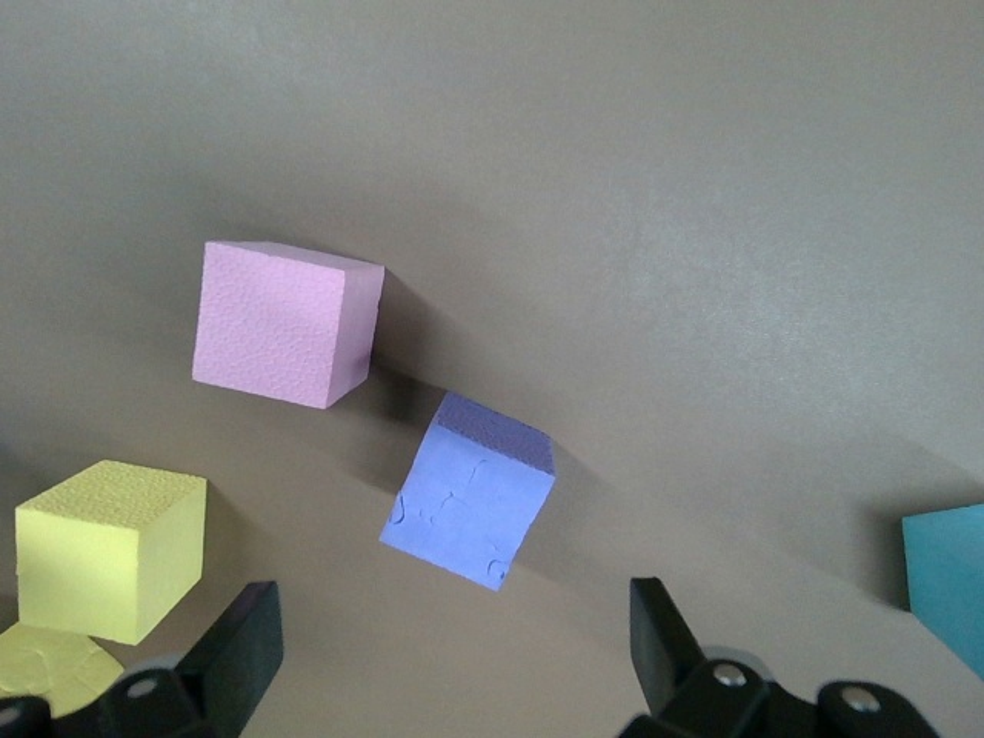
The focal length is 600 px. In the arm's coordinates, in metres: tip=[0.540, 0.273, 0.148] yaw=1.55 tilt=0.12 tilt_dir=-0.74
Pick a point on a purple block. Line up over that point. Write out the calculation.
Purple block: pixel (469, 491)
Where the gripper would land: (484, 465)
Offset right in the image ~ -0.007 m
Offset up in the image ~ -0.012 m
Image right, in the arm's axes = (cos(yaw), sin(yaw)) = (cos(1.55), sin(1.55)) = (0.021, 1.000)
Image up, in the arm's axes = (-sin(yaw), cos(yaw)) = (-1.000, 0.021)
Move = offset right * image right + offset up * image up = -0.007 * (0.021, 1.000) + (-0.012) * (-1.000, 0.021) = (0.012, -0.007) m
Goal = tip + move = (0.540, 0.273) + (0.012, -0.007) = (0.552, 0.266) m
Length of the move = sqrt(0.012**2 + (-0.007)**2) = 0.014 m
Lined up to begin with (within 0.02 m)? 0.014 < 0.02, so yes
